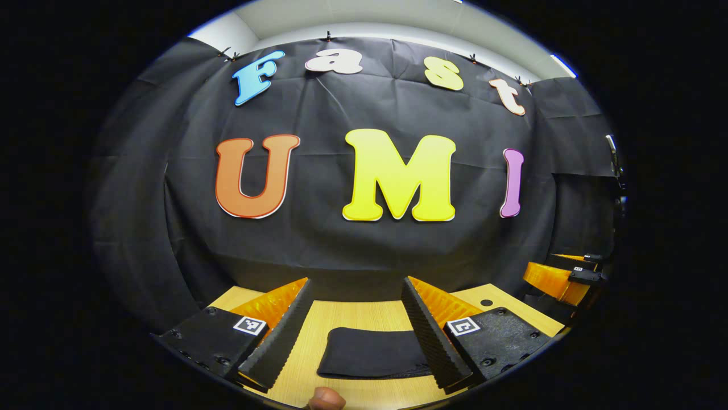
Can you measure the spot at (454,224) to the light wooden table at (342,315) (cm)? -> 47.9 centimeters
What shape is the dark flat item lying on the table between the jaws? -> It looks roughly rectangular.
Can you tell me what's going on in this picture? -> A fisheye view shows a gripper's two black and orange jaws over a light wooden table with a dark cloth-like item on it, in front of a black curtain decorated with colorful letters.
